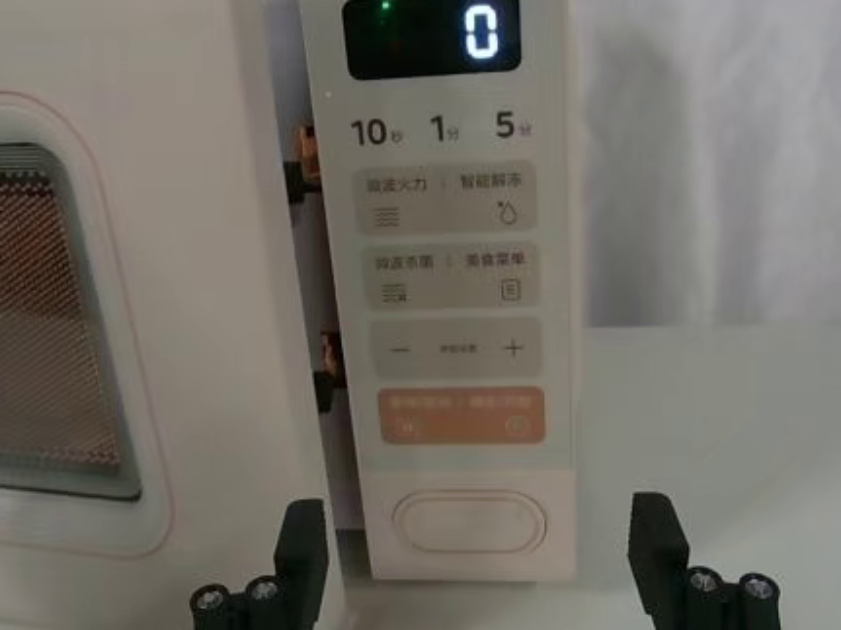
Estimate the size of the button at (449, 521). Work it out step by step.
Physical size ≈ 5.7 cm
Endpoints: (393, 521), (545, 521)
Size in pixels = 545 − 393 = 152 px
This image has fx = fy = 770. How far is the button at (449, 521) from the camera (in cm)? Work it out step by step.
Distance = focal length × physical size ÷ size in pixels = 770 × 5.7 ÷ 152 = 28.9 cm
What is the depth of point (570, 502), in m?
0.28
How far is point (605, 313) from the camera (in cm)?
61.8
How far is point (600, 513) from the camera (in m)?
0.35
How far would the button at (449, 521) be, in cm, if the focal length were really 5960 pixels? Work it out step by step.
Distance = focal length × physical size ÷ size in pixels = 5960 × 5.7 ÷ 152 = 223.5 cm
